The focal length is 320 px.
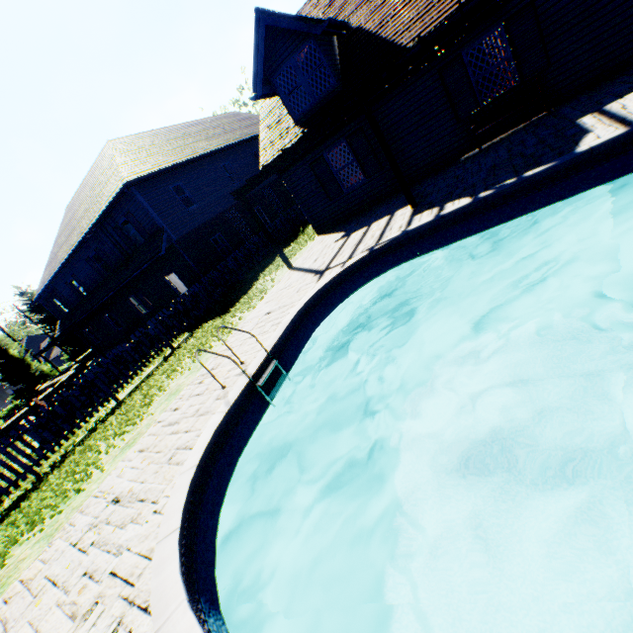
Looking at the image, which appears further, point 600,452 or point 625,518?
point 600,452

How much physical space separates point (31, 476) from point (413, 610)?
1084 cm

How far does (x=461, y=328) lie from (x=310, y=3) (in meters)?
14.9

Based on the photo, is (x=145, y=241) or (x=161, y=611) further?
(x=145, y=241)

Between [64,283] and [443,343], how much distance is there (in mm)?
28536

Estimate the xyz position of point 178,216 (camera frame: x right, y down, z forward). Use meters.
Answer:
(-7.84, -5.70, 17.98)

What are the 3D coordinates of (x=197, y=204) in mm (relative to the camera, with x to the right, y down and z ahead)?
(-7243, -6822, 19234)

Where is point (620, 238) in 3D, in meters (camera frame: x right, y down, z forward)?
(5.70, -1.45, 5.93)

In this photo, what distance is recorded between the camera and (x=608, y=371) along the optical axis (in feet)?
15.9

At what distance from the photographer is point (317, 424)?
6859mm

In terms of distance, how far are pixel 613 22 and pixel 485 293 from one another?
7200 mm

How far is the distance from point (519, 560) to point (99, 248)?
24.4 meters

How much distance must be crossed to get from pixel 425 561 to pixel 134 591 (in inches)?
138

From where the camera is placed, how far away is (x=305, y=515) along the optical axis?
5859mm

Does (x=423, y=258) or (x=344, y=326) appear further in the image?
(x=344, y=326)

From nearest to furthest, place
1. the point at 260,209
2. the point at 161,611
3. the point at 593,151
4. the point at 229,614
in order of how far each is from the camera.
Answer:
the point at 161,611, the point at 229,614, the point at 593,151, the point at 260,209

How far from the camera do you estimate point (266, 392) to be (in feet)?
19.7

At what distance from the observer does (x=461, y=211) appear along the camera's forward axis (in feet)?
21.7

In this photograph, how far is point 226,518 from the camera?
4.46 meters

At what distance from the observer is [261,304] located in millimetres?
9836

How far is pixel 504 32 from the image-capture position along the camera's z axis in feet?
27.3

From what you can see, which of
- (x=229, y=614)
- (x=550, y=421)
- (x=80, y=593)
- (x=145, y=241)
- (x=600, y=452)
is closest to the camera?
(x=229, y=614)

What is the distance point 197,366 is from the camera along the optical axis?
8.60 metres
